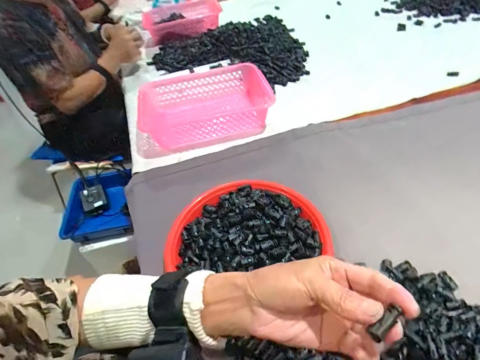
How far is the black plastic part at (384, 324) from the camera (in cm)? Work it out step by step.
Opposite edges: (400, 308), (371, 338)
Real span ≈ 2.7 cm
Apparent span = √((400 − 371)² + (338 − 308)²) = 42 px
Focal length ≈ 290 px
Distance = focal length × real span ÷ apparent span = 290 × 2.7 ÷ 42 = 18.6 cm
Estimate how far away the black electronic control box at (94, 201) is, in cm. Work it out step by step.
Opposite edges: (89, 186), (97, 214)
Real span ≈ 9.5 cm
Apparent span = √((97 − 89)² + (214 − 186)²) = 29 px
Distance = focal length × real span ÷ apparent span = 290 × 9.5 ÷ 29 = 95.0 cm
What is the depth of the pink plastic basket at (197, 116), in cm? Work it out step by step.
Opposite edges: (137, 123), (275, 96)
Real span ≈ 35.7 cm
Apparent span = √((275 − 137)² + (123 − 96)²) = 141 px
Distance = focal length × real span ÷ apparent span = 290 × 35.7 ÷ 141 = 73.4 cm
